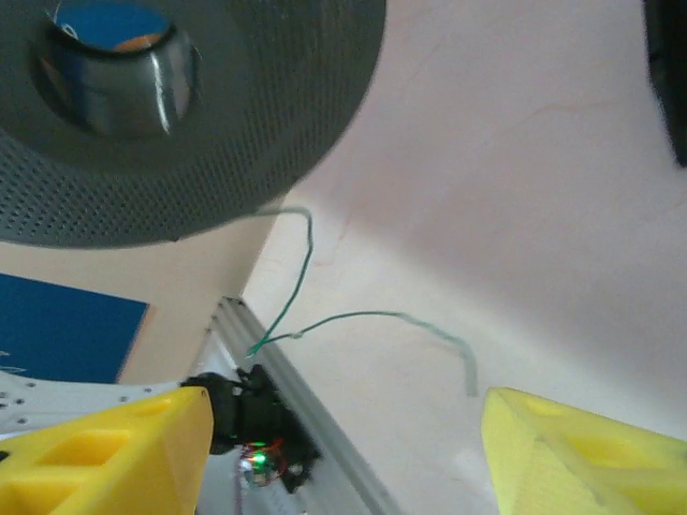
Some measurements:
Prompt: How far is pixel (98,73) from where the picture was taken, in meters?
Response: About 0.163 m.

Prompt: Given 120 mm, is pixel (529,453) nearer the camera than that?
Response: Yes.

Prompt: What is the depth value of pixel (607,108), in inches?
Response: About 14.2 in.

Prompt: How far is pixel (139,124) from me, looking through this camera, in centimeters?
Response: About 16.8 cm.

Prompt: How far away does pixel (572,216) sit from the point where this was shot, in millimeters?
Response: About 359 mm.

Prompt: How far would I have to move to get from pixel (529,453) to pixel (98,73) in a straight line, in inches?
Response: About 7.4 in.

